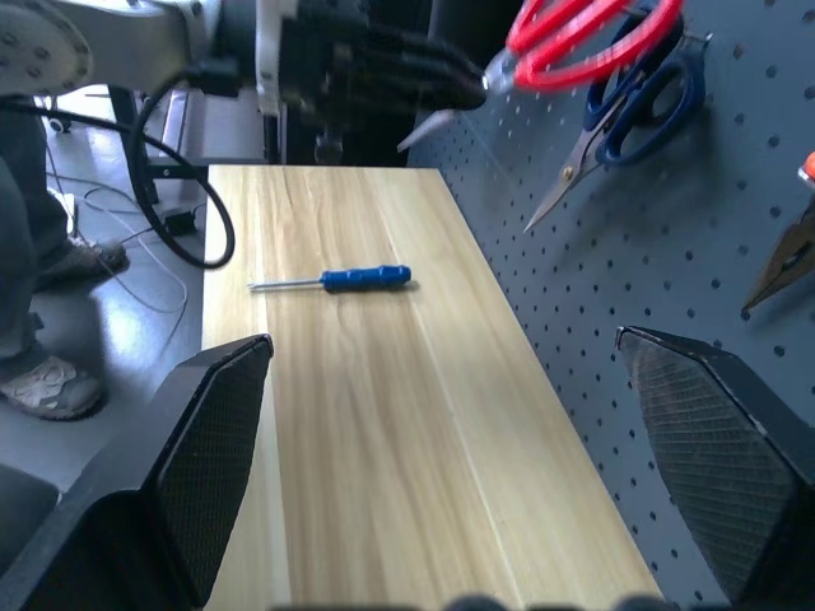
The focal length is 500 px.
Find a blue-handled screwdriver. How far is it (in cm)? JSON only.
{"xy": [389, 276], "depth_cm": 47.3}
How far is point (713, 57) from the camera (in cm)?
25.6
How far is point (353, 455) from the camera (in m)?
0.352
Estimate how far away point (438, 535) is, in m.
0.322
